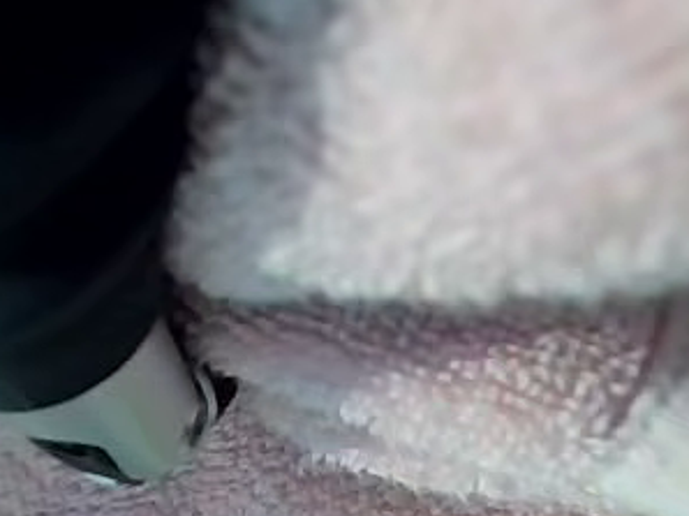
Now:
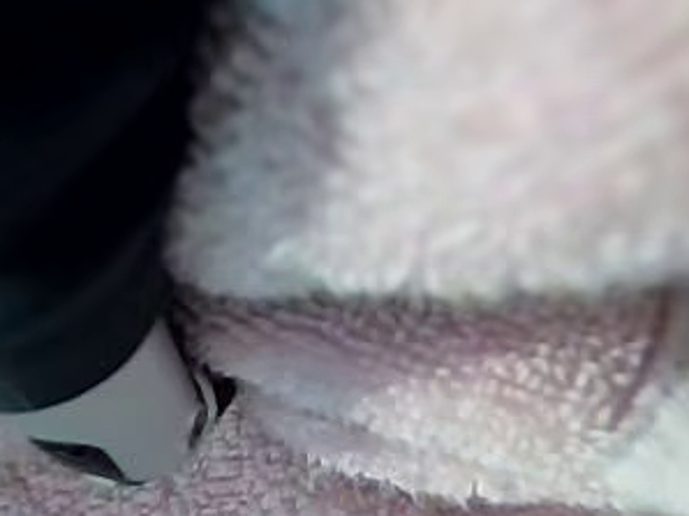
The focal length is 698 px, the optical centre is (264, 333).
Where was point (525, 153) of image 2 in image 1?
moved
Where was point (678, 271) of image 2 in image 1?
moved
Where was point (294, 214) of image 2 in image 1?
moved
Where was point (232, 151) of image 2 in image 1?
moved
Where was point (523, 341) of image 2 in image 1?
moved
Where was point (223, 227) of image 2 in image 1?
moved
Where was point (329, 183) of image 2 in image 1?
moved
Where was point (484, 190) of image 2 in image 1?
moved
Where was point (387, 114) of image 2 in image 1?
moved
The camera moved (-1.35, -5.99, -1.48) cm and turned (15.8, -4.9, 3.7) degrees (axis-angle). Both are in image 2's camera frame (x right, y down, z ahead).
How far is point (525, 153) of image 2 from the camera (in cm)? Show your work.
In image 1: it moved, so can't triangulate
Depth by eye ≈ 6.8 cm
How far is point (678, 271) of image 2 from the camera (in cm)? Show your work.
In image 1: it moved, so can't triangulate
Depth by eye ≈ 7.2 cm
